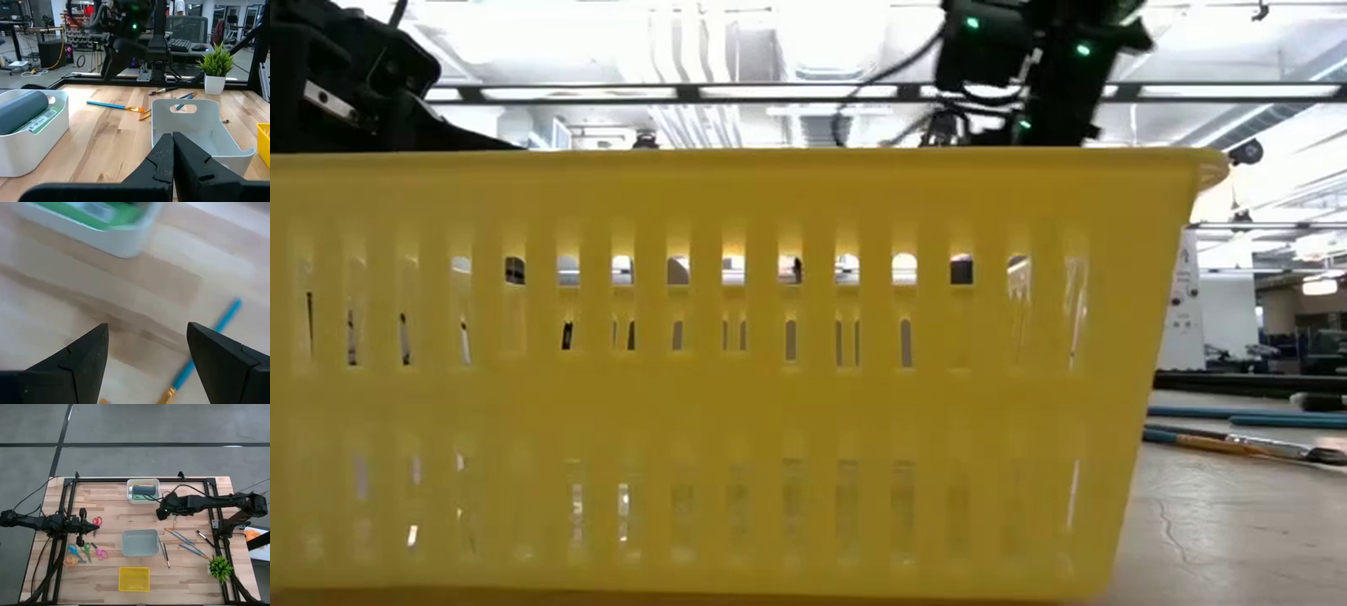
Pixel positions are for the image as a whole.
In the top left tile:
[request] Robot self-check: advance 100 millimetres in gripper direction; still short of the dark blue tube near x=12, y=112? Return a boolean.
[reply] true
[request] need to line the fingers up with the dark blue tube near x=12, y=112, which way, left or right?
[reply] left
